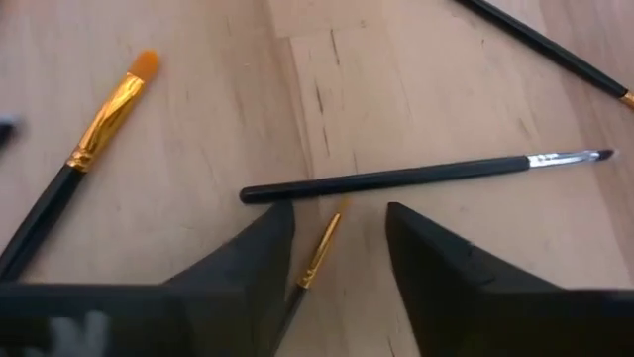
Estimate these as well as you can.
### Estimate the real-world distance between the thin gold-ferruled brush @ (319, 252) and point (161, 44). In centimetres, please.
~8.7 cm

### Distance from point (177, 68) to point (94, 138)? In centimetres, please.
Close to 3.4 cm.

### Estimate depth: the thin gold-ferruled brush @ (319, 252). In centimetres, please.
10.4 cm.

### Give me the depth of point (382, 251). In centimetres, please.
It's 10.7 cm away.

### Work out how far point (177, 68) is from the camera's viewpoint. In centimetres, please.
That's 10.6 cm.

